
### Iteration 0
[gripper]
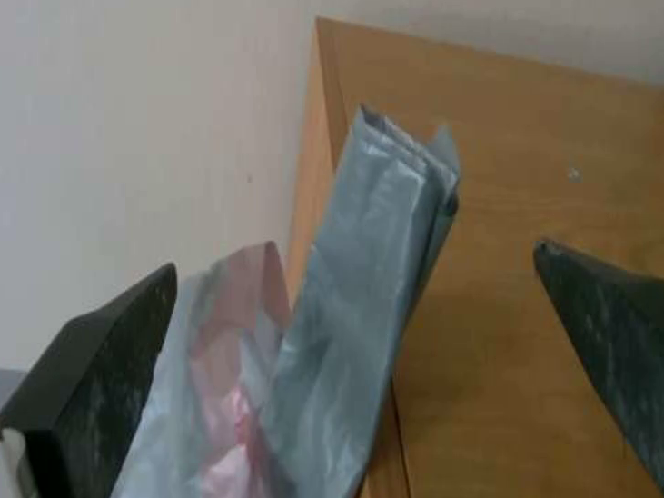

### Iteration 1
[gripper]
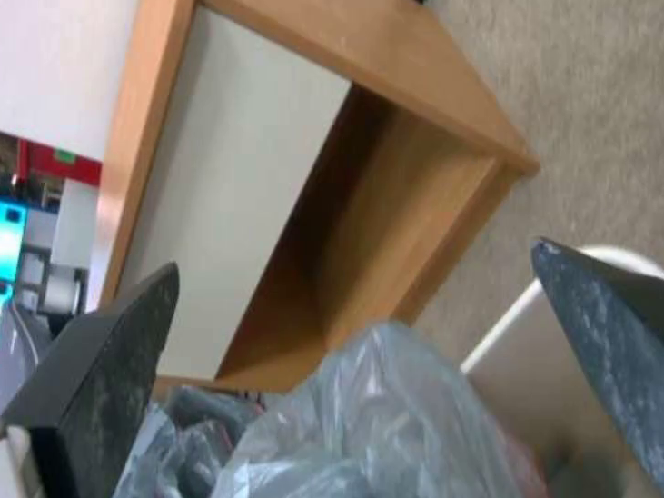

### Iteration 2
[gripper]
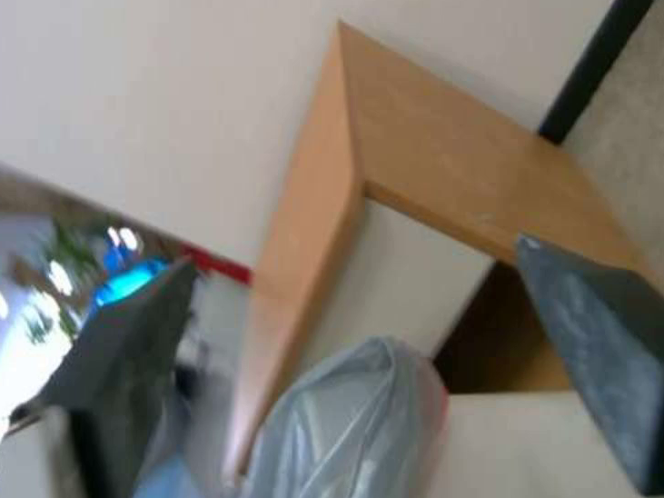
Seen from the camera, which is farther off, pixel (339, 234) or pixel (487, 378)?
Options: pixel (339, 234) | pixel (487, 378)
pixel (487, 378)
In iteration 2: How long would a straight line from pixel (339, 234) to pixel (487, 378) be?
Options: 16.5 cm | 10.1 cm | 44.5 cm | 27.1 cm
44.5 cm
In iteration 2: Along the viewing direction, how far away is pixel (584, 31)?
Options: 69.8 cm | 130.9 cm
69.8 cm
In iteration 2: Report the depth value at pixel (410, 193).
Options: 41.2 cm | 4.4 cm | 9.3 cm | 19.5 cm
41.2 cm
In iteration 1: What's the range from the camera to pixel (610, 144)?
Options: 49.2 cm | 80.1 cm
49.2 cm
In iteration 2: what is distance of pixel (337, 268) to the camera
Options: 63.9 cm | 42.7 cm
42.7 cm
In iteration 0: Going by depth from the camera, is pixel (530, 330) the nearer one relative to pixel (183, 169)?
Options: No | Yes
Yes
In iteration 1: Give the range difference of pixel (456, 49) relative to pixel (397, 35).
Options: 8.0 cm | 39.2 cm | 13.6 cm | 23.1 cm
13.6 cm
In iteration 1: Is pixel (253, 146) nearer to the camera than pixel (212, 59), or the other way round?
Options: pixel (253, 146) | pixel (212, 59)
pixel (212, 59)
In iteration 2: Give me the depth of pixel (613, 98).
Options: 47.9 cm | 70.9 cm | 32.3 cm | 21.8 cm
70.9 cm
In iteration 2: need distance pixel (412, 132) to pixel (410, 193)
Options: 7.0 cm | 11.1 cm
11.1 cm
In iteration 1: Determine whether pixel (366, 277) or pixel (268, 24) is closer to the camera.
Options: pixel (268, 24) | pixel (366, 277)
pixel (268, 24)
